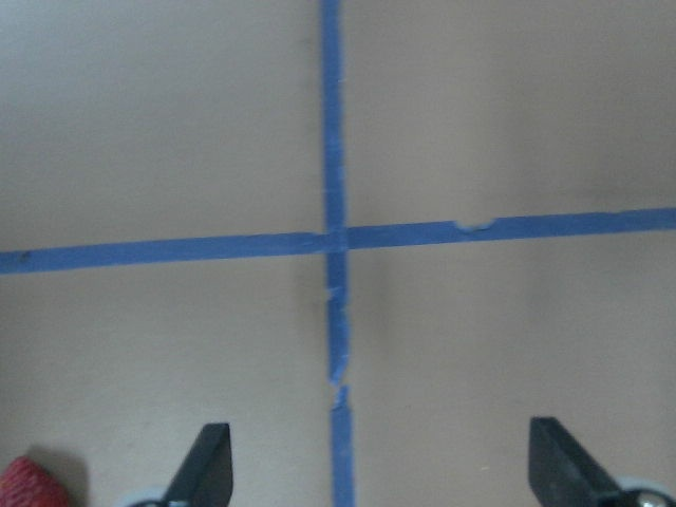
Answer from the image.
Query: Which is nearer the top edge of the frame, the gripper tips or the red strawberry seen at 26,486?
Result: the gripper tips
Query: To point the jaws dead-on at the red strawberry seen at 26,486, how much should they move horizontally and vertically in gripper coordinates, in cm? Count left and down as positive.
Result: [14, 4]
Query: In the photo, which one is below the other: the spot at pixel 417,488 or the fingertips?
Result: the spot at pixel 417,488
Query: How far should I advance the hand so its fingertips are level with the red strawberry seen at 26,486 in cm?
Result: 3
